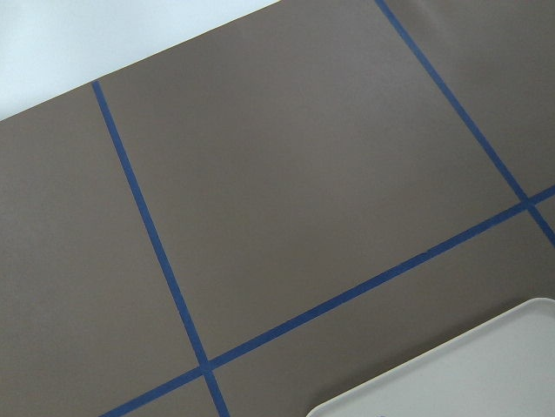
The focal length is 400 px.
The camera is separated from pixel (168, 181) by 494 millimeters.
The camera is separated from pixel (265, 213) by 474 millimeters.
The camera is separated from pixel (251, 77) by 535 millimeters.
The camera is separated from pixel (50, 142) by 520 millimeters.
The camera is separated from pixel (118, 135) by 518 millimeters.
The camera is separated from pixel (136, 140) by 514 millimeters.
